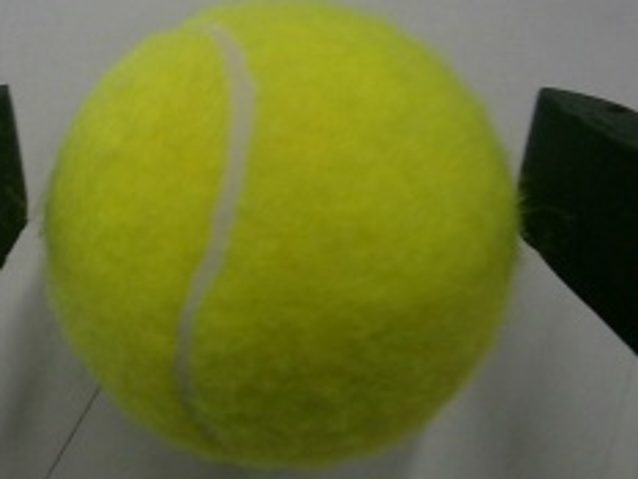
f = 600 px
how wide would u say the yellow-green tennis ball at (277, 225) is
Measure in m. Something like 0.06 meters.
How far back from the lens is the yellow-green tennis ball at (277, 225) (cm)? I'd say 6 centimeters.
